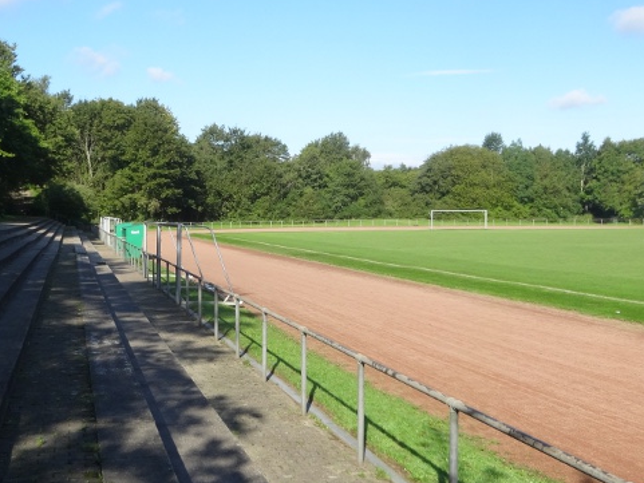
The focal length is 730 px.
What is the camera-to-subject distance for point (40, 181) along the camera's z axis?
56053 millimetres

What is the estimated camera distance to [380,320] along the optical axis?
15.7 metres

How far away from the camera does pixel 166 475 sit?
480 centimetres

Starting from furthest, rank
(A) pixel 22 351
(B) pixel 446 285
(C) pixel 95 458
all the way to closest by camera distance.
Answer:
(B) pixel 446 285
(A) pixel 22 351
(C) pixel 95 458

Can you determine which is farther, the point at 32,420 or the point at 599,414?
the point at 599,414

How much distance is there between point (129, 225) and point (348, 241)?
24.5m

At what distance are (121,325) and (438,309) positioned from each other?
8299 mm

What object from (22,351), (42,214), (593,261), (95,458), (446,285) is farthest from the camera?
(42,214)

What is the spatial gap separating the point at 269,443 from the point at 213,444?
2.31 ft

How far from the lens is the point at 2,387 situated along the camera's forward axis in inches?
233

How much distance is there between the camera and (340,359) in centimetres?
1160

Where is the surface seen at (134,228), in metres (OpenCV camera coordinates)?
(-7.75, -0.55, 29.63)

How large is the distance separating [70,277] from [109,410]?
44.1ft

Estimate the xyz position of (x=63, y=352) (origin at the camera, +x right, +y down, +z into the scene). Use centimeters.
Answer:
(-326, 141, 890)

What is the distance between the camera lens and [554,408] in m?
9.11

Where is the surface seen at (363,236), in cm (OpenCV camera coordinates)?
(343, -43, 6413)

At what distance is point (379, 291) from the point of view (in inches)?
845

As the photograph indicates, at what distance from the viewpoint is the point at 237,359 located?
10121 millimetres

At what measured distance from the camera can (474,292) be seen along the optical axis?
21.6 m

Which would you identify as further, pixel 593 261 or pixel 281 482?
pixel 593 261

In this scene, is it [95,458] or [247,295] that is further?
[247,295]

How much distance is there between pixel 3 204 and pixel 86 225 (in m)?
7.91

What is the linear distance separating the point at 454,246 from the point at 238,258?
57.2ft
